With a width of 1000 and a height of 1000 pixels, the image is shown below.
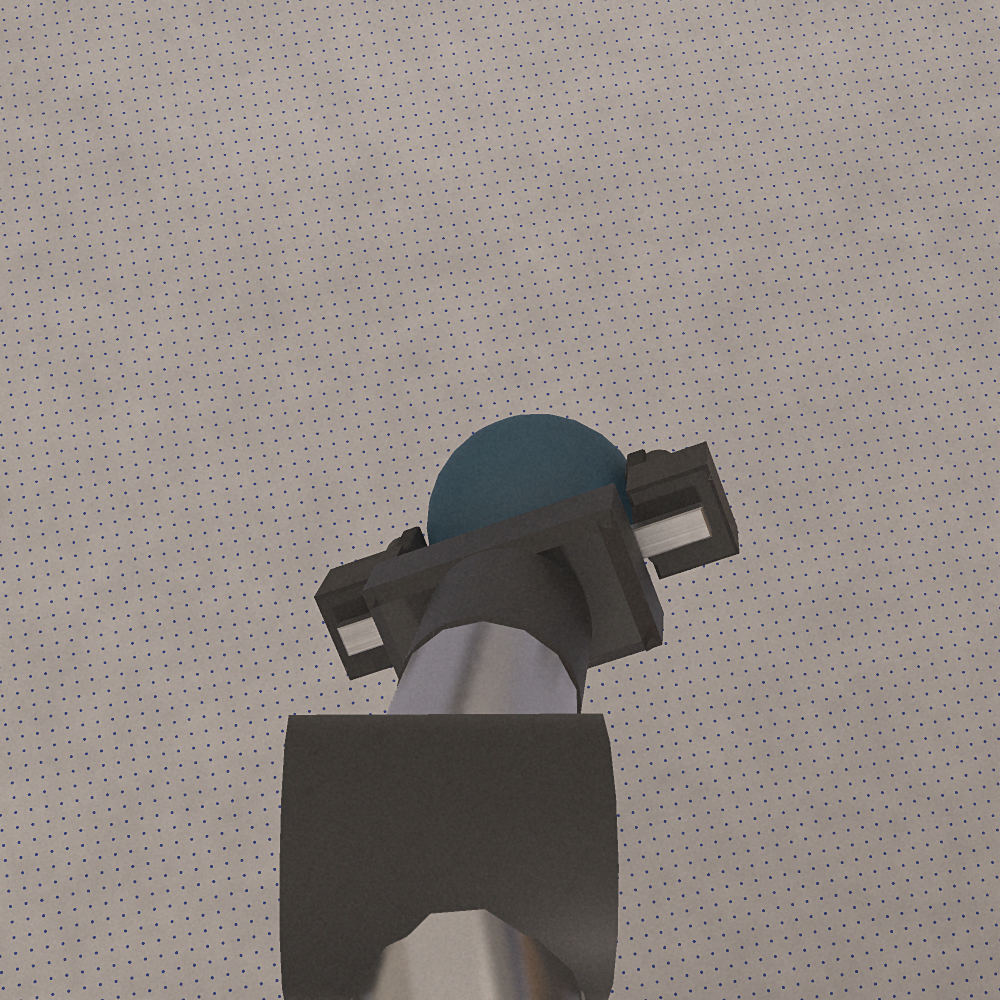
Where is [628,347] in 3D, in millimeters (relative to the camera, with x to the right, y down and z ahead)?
(116, -138, 1583)

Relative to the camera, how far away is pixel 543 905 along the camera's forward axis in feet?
1.004

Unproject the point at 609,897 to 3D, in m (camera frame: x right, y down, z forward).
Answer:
(0.019, 0.069, 0.307)

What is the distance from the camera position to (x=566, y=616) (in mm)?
416

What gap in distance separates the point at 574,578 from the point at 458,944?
0.155 metres

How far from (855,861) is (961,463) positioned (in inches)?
14.66

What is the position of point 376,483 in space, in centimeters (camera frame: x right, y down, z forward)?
(-10.7, -1.4, 152.3)

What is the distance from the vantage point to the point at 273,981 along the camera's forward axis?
1.371 metres

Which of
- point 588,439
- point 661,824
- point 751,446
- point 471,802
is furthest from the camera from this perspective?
point 751,446

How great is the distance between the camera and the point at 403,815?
1.008ft

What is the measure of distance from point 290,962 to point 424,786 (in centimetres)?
3.8

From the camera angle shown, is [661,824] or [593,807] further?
[661,824]

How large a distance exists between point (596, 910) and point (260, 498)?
4.030ft

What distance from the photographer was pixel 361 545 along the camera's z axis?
1.502 m

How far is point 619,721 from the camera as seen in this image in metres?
1.460

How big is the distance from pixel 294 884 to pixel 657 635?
16.9 cm

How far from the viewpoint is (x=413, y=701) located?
0.357m

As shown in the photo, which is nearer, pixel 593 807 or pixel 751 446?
pixel 593 807

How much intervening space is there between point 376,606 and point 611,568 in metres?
0.062

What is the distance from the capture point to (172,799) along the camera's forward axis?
1417mm

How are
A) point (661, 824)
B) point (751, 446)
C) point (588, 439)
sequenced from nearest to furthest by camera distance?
point (588, 439) < point (661, 824) < point (751, 446)

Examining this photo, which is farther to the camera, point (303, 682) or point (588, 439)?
point (303, 682)

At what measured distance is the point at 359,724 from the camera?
324 mm
